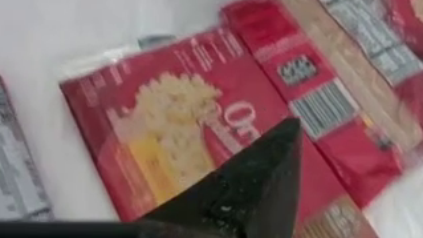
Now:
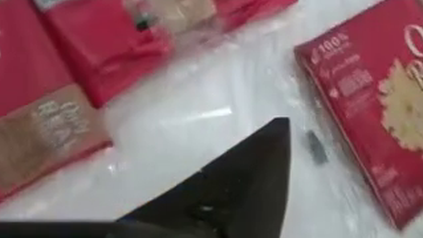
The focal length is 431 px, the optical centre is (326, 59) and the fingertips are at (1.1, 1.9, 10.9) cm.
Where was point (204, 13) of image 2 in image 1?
[419, 137]
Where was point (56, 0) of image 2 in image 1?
[323, 132]
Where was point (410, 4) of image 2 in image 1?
out of view
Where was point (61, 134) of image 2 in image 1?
[345, 233]
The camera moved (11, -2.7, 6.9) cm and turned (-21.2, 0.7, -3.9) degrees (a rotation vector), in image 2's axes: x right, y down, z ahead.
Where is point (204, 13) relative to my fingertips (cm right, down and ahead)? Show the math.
Match in image 1: (419, 137)
Lens distortion: small
Corrected for the turn = (419, 137) rotated by (21.2, -0.7, 3.9) degrees = (413, -18)
Shift in x = 413 - 204 = 209 px
Pixels from centre = 413 - 326 = 87 px
Depth = (focal length * move right - pixels from centre * move ahead) / shift = (431 * 11 - 87 * 6.9) / 209 = (4741 - 600.3) / 209 = 4140.7 / 209 = 19.8 cm
Right of the camera = (x - centre x) * depth / focal length = (204 - 326) * 19.8 / 431 = -5.6 cm
Down from the camera = (y - centre y) * depth / focal length = (13 - 59) * 19.8 / 431 = -2.1 cm
Offset = (right, down, depth) - fingertips = (-5.6, -2.1, 19.8) - (1.1, 1.9, 10.9) = (-6.7, -4.0, 8.9) cm
If I closed now, would that point be between the fingertips? no
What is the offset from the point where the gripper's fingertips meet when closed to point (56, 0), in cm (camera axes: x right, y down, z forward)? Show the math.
Match in image 1: (323, 132)
Lens distortion: small
Corrected for the turn = (323, 132) rotated by (21.2, -0.7, 3.9) degrees = (318, -30)
Shift in x = 318 - 56 = 262 px
Pixels from centre = 318 - 326 = -8 px
Depth = (focal length * move right - pixels from centre * move ahead) / shift = (431 * 11 - (-8) * 6.9) / 262 = (4741 - (-55.2)) / 262 = 4796.2 / 262 = 18.3 cm
Right of the camera = (x - centre x) * depth / focal length = (56 - 326) * 18.3 / 431 = -11.5 cm
Down from the camera = (y - centre y) * depth / focal length = (0 - 59) * 18.3 / 431 = -2.5 cm
Offset = (right, down, depth) - fingertips = (-11.5, -2.5, 18.3) - (1.1, 1.9, 10.9) = (-12.6, -4.4, 7.4) cm
If I closed now, would that point be between the fingertips? no
